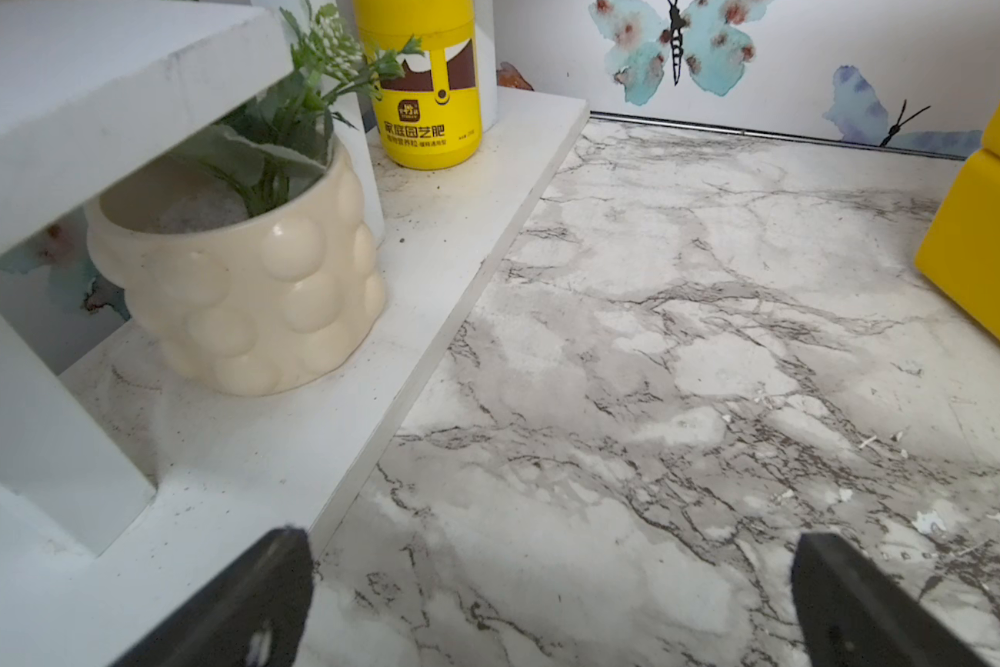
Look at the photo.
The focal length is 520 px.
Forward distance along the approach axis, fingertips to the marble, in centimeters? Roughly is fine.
14
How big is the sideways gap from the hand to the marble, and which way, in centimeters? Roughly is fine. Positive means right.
8
